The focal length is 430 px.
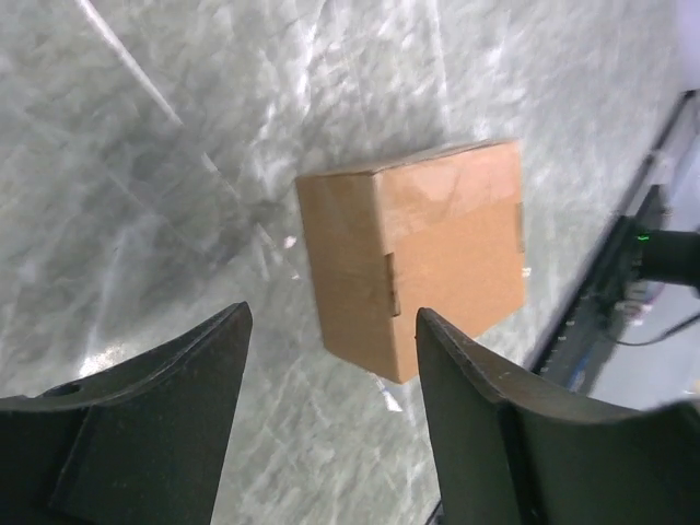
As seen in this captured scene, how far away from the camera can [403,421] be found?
302 mm

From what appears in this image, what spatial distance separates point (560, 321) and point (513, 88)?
239 mm

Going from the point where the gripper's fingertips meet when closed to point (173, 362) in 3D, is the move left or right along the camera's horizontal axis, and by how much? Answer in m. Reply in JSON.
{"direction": "left", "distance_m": 0.032}

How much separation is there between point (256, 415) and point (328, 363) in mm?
50

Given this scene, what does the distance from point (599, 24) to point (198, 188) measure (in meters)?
0.425

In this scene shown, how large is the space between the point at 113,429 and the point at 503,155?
0.220m

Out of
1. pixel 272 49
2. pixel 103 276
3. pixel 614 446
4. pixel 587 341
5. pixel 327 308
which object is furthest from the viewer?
pixel 587 341

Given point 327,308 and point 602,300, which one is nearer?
point 327,308

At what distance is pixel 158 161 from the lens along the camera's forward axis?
0.180 m

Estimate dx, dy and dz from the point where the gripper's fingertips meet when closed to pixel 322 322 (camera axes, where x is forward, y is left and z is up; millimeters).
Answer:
(92, 9, -14)

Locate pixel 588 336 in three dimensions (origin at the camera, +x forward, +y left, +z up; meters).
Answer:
(0.473, -0.268, -0.079)

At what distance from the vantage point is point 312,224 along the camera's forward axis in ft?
0.727

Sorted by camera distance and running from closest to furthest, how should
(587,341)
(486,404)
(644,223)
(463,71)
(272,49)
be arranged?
(486,404)
(272,49)
(463,71)
(587,341)
(644,223)

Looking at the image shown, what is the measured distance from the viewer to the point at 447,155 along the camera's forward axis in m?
0.204

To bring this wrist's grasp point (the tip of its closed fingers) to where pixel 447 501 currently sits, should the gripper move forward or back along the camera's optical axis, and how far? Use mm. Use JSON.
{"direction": "back", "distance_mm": 47}

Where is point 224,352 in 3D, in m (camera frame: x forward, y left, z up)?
(0.121, 0.035, -0.025)

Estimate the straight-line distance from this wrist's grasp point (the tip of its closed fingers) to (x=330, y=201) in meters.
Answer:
0.072

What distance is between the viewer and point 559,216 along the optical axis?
0.405 meters

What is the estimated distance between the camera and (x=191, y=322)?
0.651 feet

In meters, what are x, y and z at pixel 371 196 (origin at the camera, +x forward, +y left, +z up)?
(0.181, -0.010, 0.029)

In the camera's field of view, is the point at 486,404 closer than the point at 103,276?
Yes

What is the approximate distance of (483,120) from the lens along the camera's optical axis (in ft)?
1.030

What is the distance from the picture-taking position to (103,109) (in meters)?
0.165

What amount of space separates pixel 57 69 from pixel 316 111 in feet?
0.375

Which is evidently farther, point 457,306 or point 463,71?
point 463,71

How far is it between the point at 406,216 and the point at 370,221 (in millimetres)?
17

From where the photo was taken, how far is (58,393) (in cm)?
7.6
